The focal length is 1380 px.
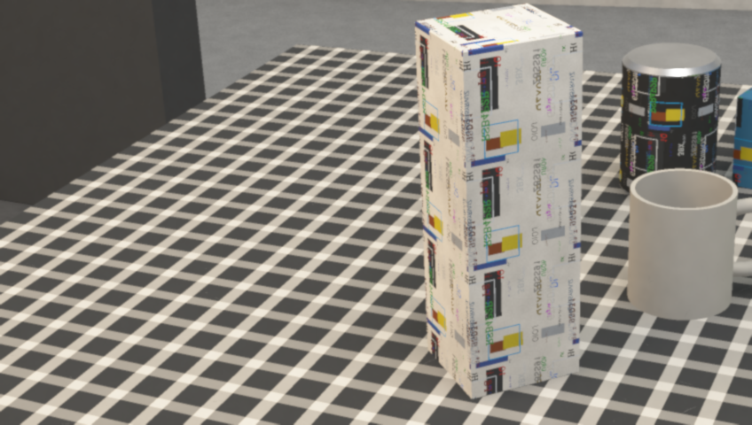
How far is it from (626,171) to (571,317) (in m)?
0.28

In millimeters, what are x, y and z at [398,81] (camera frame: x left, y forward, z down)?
(-23, 1373, -131)

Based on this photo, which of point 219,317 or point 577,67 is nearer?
point 577,67

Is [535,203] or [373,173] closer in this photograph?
[535,203]

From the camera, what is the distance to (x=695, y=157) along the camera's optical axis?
1048 millimetres

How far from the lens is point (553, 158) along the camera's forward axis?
0.78 metres

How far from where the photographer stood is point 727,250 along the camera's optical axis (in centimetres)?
88.9

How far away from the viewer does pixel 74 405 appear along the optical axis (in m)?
0.84

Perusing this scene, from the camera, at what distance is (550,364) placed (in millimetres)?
833

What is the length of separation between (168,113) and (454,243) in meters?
2.05

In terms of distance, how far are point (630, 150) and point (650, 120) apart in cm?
3.3

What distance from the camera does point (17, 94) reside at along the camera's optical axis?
2.92 metres

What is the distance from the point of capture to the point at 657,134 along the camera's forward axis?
1.04m

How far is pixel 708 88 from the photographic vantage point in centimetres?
103.0

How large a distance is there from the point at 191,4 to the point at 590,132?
1727 millimetres

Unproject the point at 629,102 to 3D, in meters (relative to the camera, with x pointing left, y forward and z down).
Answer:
(-0.193, 1.051, -0.084)

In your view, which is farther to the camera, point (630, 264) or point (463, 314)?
point (630, 264)

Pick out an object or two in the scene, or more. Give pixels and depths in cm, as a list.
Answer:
- can (669, 110): 103.1 cm
